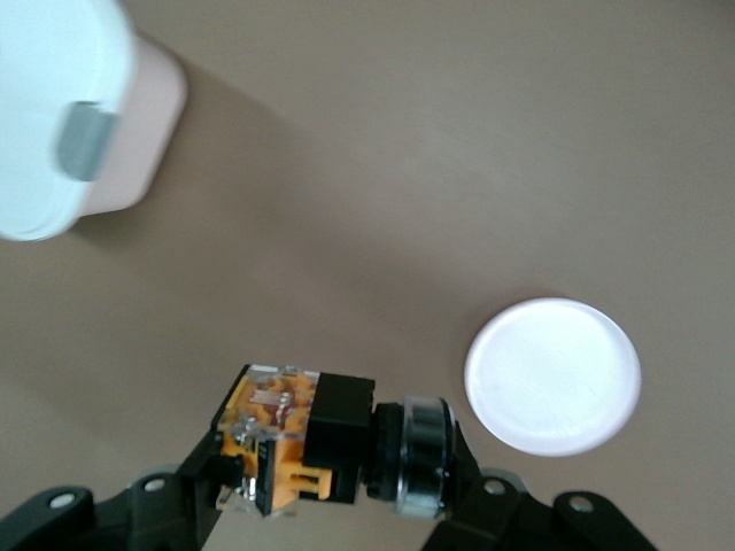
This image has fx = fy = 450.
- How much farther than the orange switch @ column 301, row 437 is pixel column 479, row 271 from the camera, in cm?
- The distance from the camera to pixel column 479, row 271 minus the distance to the orange switch @ column 301, row 437 comes out to 38.9 cm.
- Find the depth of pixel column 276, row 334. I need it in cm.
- The distance between the lens and pixel column 276, row 334 is 55.0 cm.
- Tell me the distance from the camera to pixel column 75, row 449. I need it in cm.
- In camera coordinates, pixel column 75, row 449 has a depth of 61.9 cm.
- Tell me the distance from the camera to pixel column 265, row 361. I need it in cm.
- Pixel column 265, row 361 has a depth from the camera of 55.8 cm.
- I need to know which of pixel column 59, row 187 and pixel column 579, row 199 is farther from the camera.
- When pixel column 59, row 187 and pixel column 579, row 199 are compared by camera distance, the farther is pixel column 579, row 199.
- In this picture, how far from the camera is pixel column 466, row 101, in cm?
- Pixel column 466, row 101 appears at a camera distance of 47.5 cm.
